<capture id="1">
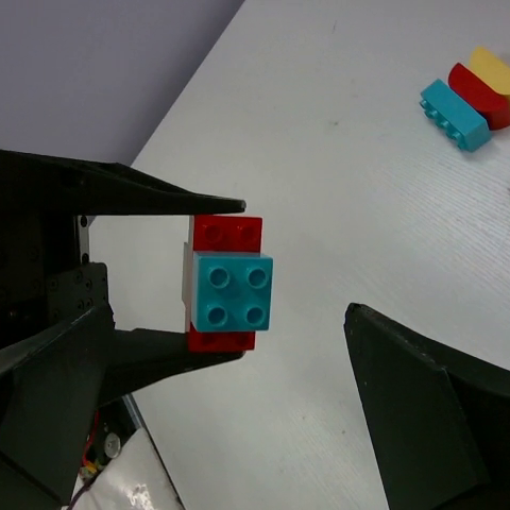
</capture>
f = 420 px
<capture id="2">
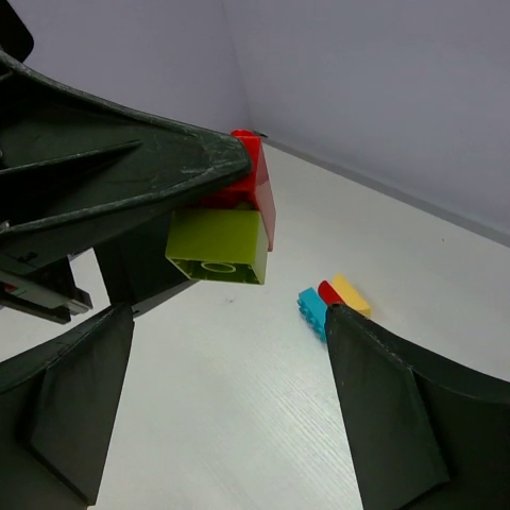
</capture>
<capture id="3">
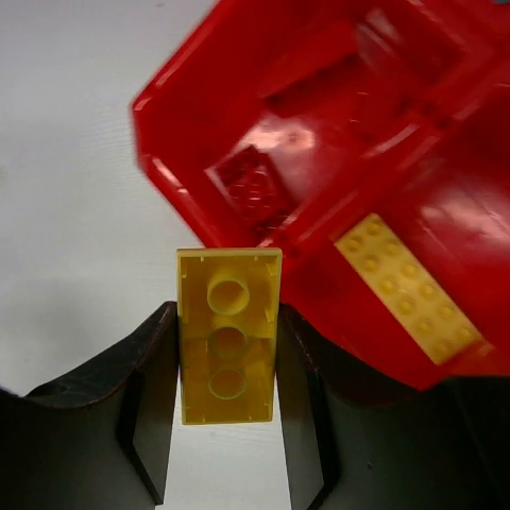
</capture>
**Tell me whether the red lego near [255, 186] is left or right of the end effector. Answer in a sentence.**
The red lego near [255, 186] is positioned to the gripper's right.

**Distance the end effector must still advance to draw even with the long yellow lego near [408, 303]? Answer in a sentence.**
Only counting the approach direction, the long yellow lego near [408, 303] is forward of the fingertip plane by 6.1 centimeters.

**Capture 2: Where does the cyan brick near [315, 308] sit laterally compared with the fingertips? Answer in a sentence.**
The sideways correction needed to align the end effector with the cyan brick near [315, 308] is 10.0 centimeters right.

